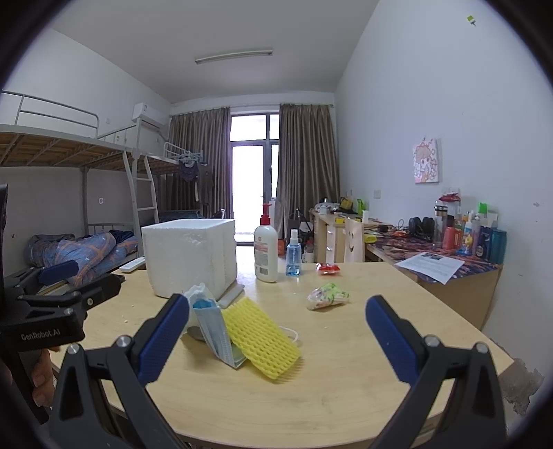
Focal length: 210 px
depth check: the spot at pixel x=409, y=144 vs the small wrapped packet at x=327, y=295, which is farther spot at pixel x=409, y=144
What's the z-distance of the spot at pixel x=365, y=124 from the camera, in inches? 84.5
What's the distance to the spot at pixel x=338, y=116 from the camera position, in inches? 127.6
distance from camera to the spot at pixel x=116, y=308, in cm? 33.2
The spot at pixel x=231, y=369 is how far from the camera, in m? 0.231
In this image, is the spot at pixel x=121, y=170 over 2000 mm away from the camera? yes
